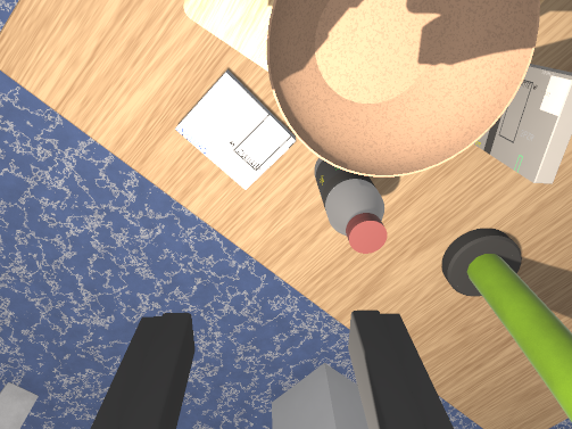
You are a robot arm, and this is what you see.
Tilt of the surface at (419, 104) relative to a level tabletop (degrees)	50
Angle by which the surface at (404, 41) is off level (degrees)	0
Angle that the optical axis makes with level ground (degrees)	62
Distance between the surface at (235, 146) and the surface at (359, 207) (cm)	14.8
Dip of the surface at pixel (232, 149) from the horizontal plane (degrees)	0
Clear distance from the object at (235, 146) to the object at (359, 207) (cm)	3.5
